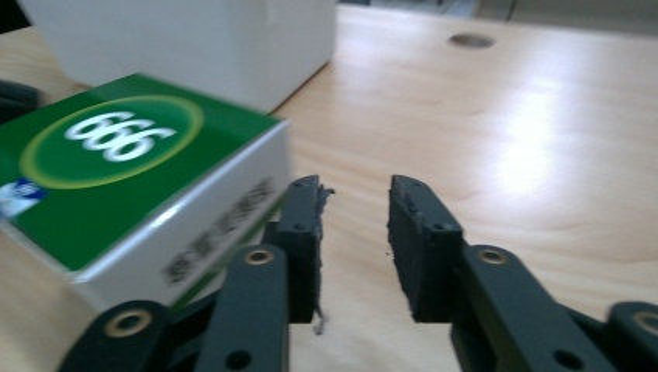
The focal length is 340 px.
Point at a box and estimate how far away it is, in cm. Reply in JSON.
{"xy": [238, 50], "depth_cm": 20.9}
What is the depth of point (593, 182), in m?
0.201
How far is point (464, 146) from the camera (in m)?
0.231
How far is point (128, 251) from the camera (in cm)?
8.0
